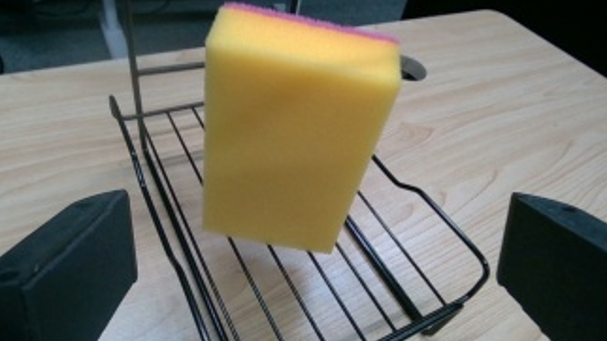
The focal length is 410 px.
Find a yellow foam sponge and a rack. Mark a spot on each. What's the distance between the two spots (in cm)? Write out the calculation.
Yellow foam sponge: at (302, 74), depth ≈ 14.0 cm
Rack: at (306, 311), depth ≈ 21.5 cm
Gap across the image ≈ 10.5 cm
Depth gap = 21.5 - 14.0 = 7.5 cm
Total distance = sqrt(gap across the image^2 + depth gap^2) = sqrt(10.5^2 + 7.5^2) = 12.9 cm
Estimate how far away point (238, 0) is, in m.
1.83
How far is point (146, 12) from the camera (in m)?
1.63
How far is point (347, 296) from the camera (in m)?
0.24
